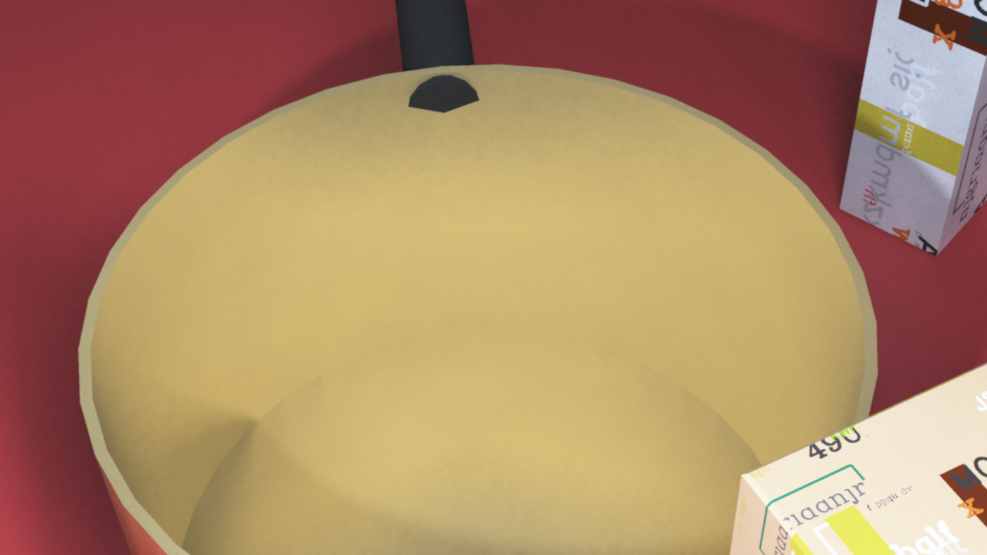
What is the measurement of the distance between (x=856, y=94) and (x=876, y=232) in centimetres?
7.9

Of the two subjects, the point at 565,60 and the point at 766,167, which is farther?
the point at 565,60

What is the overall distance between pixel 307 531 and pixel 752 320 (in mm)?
151

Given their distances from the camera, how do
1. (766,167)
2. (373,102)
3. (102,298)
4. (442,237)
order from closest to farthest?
(102,298) → (766,167) → (373,102) → (442,237)

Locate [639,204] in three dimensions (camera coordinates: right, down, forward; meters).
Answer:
(0.045, -0.022, 0.494)

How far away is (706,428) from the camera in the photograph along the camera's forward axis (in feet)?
1.709

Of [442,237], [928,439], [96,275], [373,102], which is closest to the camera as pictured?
[928,439]

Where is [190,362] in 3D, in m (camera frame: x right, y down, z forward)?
(-0.090, 0.025, 0.479)

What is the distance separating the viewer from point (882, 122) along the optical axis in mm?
558

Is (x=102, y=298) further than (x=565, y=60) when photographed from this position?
No

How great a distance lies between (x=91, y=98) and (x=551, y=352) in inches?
9.18

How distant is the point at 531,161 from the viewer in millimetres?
498

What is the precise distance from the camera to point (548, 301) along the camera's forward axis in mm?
539

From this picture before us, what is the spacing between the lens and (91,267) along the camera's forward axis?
58.4 centimetres

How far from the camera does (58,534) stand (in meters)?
0.502

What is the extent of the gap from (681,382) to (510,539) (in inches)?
3.29

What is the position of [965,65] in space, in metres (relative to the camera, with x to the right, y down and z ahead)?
(0.153, -0.069, 0.521)

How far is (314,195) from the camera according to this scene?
1.605 feet

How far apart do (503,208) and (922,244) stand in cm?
16.5

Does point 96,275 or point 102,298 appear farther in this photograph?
point 96,275

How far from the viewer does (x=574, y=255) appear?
1.709 ft

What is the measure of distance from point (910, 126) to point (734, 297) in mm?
110

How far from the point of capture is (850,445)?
264 mm
